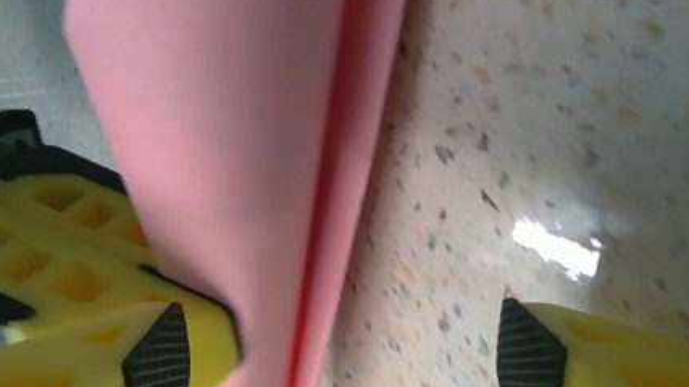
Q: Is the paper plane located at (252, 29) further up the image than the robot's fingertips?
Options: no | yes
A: yes
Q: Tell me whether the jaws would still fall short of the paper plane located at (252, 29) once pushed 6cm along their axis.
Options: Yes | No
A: No
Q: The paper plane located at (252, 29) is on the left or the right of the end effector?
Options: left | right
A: left
